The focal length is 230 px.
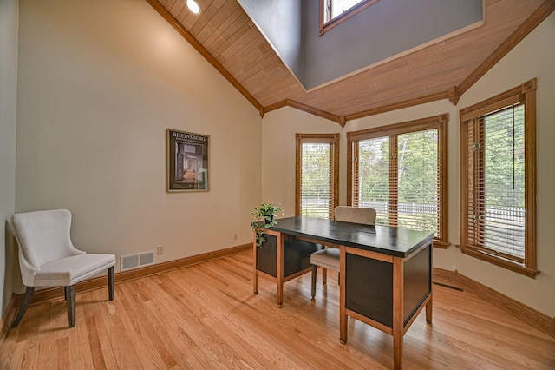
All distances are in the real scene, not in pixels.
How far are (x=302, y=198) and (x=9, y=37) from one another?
369cm

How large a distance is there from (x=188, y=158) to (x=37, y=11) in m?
2.07

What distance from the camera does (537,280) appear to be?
197 centimetres

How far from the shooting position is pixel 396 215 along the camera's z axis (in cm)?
347

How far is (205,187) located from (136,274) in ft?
4.70

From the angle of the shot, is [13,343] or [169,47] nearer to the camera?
[13,343]

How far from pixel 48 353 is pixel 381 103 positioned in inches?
174

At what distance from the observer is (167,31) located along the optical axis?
3252 mm

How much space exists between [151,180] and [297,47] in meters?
2.80

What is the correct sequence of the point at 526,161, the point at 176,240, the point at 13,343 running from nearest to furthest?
the point at 13,343 < the point at 526,161 < the point at 176,240

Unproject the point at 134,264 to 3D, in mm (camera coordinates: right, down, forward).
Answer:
(-1797, 1000, 2920)

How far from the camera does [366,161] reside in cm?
381

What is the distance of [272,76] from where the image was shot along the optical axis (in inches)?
138

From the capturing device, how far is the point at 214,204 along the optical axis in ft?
12.2

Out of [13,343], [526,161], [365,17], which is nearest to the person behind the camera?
[13,343]

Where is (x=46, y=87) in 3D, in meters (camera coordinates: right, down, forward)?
(-2.38, -1.00, 2.39)

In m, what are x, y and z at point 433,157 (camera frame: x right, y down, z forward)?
(2.14, -0.37, 3.18)

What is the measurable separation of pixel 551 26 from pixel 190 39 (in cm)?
392

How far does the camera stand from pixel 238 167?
401 cm

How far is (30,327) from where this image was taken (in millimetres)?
1937

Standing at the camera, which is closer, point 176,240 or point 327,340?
point 327,340

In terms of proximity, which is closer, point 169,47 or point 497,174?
point 497,174

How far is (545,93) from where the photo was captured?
1.91 meters
